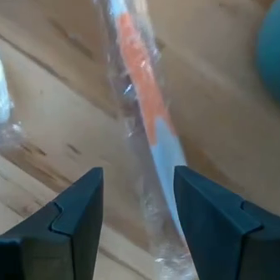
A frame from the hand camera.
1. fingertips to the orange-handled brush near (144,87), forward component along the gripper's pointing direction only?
Roughly 3.4 cm
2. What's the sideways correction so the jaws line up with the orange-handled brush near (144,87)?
0.2 cm to the right
